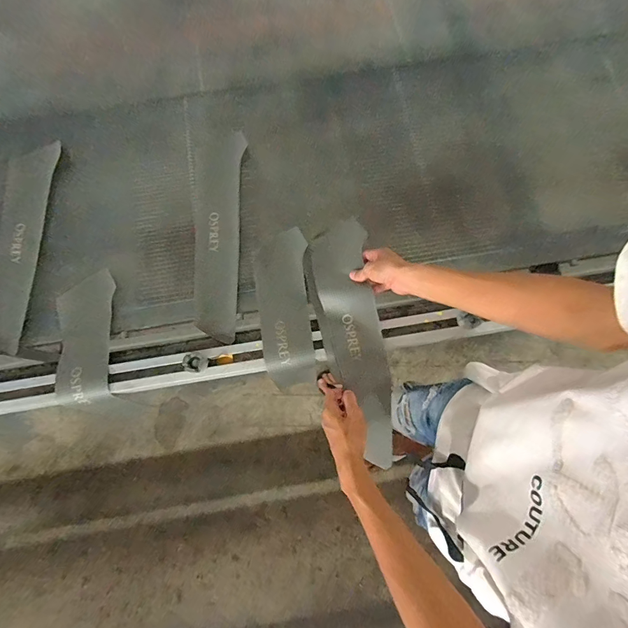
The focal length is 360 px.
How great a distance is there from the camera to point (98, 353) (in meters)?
0.664

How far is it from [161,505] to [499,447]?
1.281 metres

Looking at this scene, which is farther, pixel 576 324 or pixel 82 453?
pixel 82 453

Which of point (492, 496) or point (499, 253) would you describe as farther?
point (499, 253)

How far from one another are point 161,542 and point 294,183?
4.283 feet

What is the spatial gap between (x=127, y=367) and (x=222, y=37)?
0.820m

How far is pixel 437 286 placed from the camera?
0.528 meters

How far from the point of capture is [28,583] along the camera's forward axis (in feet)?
4.239

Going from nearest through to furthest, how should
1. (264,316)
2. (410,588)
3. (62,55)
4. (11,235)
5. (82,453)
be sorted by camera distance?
(410,588), (264,316), (11,235), (62,55), (82,453)

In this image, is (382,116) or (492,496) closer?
(492,496)

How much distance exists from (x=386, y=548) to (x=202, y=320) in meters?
0.487

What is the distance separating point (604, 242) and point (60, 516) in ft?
6.101

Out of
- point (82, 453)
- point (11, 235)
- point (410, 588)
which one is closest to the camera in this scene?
point (410, 588)

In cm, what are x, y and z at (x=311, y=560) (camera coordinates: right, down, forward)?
(-0.8, 86.7, 125.3)

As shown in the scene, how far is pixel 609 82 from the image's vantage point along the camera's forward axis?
2.772 ft

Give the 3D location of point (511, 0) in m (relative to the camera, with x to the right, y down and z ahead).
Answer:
(0.526, -0.836, 0.948)

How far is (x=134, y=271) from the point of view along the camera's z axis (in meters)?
0.729

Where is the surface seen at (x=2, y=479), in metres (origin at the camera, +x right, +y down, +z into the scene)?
(-1.182, 0.627, 1.349)

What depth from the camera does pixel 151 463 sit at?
4.377 feet

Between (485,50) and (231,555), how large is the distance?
1693 millimetres

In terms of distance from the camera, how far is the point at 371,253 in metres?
0.652

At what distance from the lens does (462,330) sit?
0.655 metres

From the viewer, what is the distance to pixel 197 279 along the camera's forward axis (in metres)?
0.716
